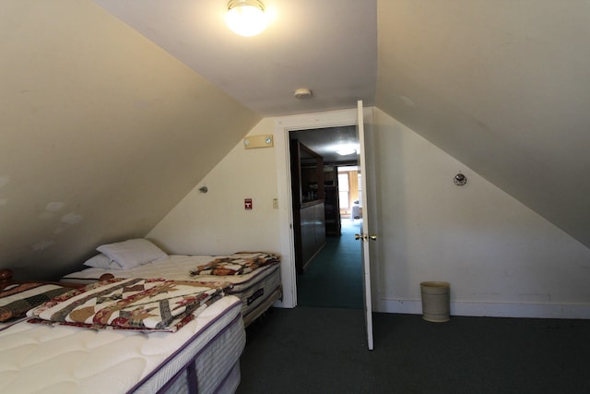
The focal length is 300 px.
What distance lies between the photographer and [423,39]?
4.74 feet

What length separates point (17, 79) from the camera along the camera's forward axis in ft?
4.37

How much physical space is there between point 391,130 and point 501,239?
147 centimetres

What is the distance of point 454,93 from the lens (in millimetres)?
1714

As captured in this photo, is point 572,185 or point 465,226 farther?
point 465,226

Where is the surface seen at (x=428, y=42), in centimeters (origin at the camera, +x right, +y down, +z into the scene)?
(65, -76, 145)

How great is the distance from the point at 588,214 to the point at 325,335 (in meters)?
2.14

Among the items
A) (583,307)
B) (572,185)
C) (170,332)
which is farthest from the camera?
(583,307)

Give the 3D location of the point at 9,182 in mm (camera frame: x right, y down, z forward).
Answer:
(-1654, -86, 1715)

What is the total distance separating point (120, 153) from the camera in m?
2.19

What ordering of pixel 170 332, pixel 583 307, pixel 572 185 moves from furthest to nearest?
pixel 583 307 > pixel 572 185 > pixel 170 332

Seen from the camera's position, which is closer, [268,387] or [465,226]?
[268,387]

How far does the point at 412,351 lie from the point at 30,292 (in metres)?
2.75

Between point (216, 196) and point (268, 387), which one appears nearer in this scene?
point (268, 387)

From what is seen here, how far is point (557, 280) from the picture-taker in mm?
2695

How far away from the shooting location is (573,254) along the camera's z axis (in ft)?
8.71

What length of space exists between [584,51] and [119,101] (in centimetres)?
217

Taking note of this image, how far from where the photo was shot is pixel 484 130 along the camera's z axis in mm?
1868

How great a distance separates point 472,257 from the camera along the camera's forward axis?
287 cm

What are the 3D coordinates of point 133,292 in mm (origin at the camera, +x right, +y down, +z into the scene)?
(-926, 549, 1692)

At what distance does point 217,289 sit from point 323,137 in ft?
12.2

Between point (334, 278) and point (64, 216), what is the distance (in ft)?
10.8

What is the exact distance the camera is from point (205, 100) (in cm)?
238
